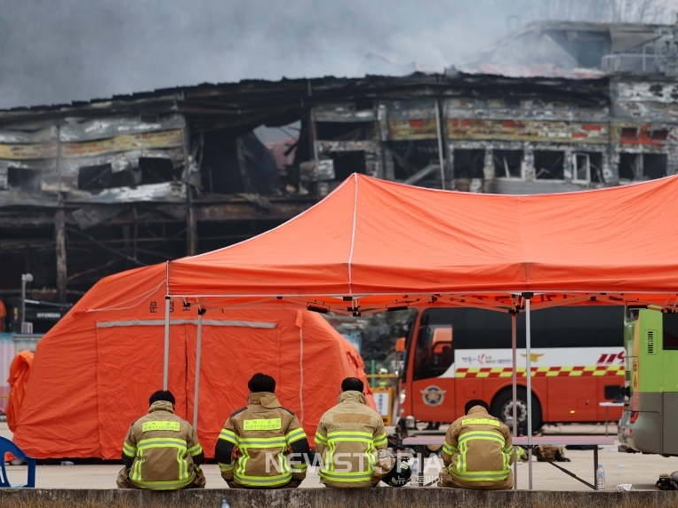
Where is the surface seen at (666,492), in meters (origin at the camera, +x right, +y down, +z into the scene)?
(2.70, 1.96, 17.28)

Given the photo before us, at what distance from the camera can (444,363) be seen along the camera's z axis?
42.3 meters

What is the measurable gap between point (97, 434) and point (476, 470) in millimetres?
13442

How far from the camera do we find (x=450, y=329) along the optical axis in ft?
139

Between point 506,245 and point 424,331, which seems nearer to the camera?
point 506,245

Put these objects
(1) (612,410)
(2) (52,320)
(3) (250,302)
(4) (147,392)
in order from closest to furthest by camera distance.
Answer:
(3) (250,302)
(4) (147,392)
(1) (612,410)
(2) (52,320)

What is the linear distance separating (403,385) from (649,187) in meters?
22.1

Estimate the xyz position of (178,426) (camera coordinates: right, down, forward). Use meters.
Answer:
(-1.32, 1.42, 17.28)

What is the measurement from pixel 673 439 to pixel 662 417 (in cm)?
33

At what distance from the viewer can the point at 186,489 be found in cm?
1757

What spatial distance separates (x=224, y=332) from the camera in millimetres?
29732

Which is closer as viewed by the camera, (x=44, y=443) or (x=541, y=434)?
(x=44, y=443)

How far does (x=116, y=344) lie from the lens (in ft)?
97.9

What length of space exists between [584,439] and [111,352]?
11.7 metres

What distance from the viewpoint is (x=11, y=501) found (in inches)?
701

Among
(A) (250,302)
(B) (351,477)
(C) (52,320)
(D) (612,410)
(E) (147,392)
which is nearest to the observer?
(B) (351,477)

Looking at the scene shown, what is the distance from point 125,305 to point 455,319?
1352cm

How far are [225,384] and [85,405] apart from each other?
79.3 inches

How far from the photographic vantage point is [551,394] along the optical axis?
136 feet

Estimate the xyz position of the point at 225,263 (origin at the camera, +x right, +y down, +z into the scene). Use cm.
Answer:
(-105, 9, 1934)

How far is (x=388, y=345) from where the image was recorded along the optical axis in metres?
79.9

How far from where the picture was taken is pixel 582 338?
4200 cm

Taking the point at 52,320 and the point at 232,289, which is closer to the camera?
the point at 232,289
